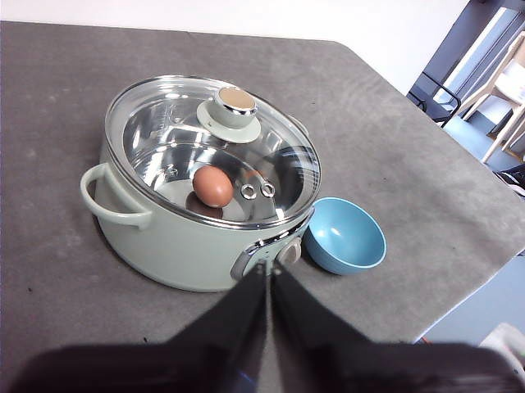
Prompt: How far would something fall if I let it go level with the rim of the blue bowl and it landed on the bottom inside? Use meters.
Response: 0.05

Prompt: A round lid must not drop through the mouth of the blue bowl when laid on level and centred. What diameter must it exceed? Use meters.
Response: 0.12

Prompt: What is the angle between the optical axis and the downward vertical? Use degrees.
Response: 48

